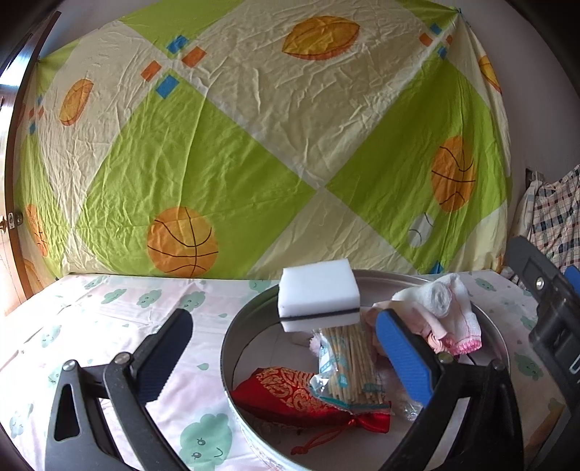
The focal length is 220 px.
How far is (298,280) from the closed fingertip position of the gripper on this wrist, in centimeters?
4.2

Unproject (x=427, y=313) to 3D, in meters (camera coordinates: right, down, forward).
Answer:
(0.125, 0.057, 0.158)

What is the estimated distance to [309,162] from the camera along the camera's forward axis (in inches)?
12.97

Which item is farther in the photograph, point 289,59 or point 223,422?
point 289,59

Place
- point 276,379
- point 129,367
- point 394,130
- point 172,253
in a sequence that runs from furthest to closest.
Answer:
point 172,253
point 394,130
point 276,379
point 129,367

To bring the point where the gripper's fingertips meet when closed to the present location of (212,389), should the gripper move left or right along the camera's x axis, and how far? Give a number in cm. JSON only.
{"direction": "left", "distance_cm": 7.1}

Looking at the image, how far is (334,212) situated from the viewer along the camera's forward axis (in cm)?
37.5

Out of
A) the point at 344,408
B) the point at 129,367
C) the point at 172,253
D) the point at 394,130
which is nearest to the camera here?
the point at 129,367

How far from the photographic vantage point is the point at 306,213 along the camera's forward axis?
1.215 ft

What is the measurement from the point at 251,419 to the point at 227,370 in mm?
49

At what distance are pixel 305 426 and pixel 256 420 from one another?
0.034 meters

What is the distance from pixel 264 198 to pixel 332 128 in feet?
0.524

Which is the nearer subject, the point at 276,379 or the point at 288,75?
the point at 276,379

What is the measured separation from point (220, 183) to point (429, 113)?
416mm

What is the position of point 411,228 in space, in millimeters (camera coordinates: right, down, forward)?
(249, -38, 379)

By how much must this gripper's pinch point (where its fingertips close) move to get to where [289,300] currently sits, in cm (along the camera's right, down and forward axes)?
(0.4, 0.1, 1.8)

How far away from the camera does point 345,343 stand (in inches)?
5.90

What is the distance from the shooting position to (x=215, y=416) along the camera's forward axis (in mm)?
149

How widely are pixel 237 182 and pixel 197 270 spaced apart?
18.9 cm

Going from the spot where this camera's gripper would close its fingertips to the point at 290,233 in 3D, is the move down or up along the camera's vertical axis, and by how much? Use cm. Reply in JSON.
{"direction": "up", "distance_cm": 5.9}

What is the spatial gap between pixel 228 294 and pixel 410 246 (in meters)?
0.358

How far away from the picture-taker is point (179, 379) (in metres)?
0.187

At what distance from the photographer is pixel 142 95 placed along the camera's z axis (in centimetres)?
27.3

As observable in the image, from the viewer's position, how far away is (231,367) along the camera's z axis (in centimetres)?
16.7

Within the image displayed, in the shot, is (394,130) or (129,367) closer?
(129,367)

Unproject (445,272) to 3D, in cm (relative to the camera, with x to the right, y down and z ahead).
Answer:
(36.5, 5.6, 40.1)

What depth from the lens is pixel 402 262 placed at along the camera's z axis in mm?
401
